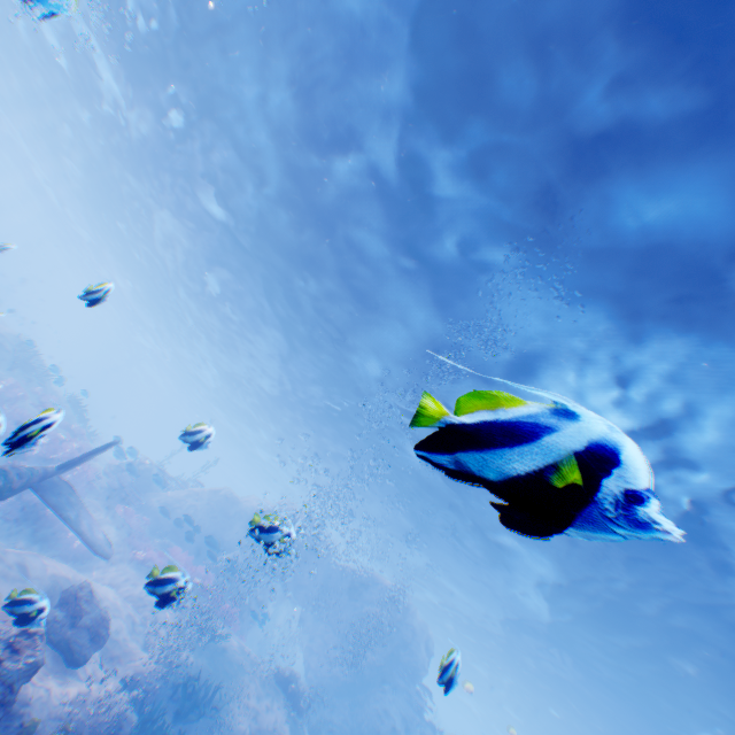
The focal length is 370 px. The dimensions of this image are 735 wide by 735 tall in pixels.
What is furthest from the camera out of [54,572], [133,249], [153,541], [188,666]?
[133,249]

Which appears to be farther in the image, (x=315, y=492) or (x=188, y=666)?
(x=315, y=492)

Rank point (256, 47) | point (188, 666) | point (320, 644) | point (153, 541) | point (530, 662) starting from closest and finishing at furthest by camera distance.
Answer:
point (256, 47), point (188, 666), point (153, 541), point (320, 644), point (530, 662)

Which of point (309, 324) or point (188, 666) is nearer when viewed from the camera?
point (188, 666)

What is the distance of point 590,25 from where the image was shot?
617 cm

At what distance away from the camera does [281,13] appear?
9.77m

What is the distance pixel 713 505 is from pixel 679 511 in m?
0.93

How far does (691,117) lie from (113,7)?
20056 millimetres

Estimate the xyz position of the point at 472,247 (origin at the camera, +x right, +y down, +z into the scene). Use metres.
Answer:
(2.84, -3.25, 9.94)

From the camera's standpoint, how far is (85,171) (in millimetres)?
27672

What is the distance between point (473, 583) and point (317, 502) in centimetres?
1924

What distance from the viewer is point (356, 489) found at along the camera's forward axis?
90.7 ft

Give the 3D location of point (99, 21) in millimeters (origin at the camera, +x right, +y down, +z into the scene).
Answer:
(-11316, -14611, 15508)

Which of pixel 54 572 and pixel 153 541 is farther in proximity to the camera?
pixel 153 541

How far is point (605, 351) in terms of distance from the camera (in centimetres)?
913

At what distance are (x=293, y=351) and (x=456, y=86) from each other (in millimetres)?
15546

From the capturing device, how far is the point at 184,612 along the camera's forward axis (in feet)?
47.0

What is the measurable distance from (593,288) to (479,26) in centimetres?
585

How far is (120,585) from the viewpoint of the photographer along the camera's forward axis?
1370 centimetres

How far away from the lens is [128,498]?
18.3 meters

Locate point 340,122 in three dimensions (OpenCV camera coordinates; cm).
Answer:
(-77, -698, 1047)

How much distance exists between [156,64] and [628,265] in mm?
18346

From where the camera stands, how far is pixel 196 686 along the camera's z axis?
11.1m
